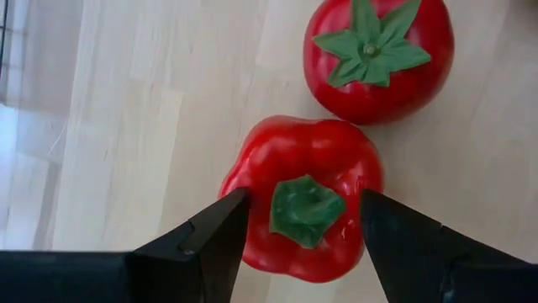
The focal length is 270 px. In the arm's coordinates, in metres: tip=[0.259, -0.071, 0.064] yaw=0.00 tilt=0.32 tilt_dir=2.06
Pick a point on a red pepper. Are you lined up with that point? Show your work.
Red pepper: at (303, 195)
Spot straight below the gripper: (296, 201)
Error right in the image ≈ 0.003 m
Error up in the image ≈ 0.004 m
Image right, in the arm's axes = (cos(yaw), sin(yaw)) = (cos(0.00), sin(0.00)) = (1.000, 0.000)
Image up, in the arm's axes = (-sin(yaw), cos(yaw)) = (0.000, 1.000)
Move = error right × image right + error up × image up = 0.003 × (1.000, 0.000) + 0.004 × (0.000, 1.000) = (0.003, 0.004) m
Target = tip + move = (0.259, -0.071) + (0.003, 0.004) = (0.262, -0.067) m
Distance to move = √(0.003² + 0.004²) = 0.005 m
Lined up (within 0.02 m)? 0.005 < 0.02, so yes
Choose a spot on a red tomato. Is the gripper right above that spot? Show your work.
Red tomato: at (379, 55)
Spot straight below the gripper: (296, 201)
Error right in the image ≈ 0.031 m
Error up in the image ≈ 0.057 m
Image right, in the arm's axes = (cos(yaw), sin(yaw)) = (cos(0.00), sin(0.00)) = (1.000, 0.000)
Image up, in the arm's axes = (-sin(yaw), cos(yaw)) = (0.000, 1.000)
Move = error right × image right + error up × image up = 0.031 × (1.000, 0.000) + 0.057 × (0.000, 1.000) = (0.031, 0.057) m
Target = tip + move = (0.259, -0.071) + (0.031, 0.057) = (0.290, -0.014) m
Distance to move = √(0.031² + 0.057²) = 0.065 m
Lined up (within 0.02 m)? 0.065 ≥ 0.02, so no
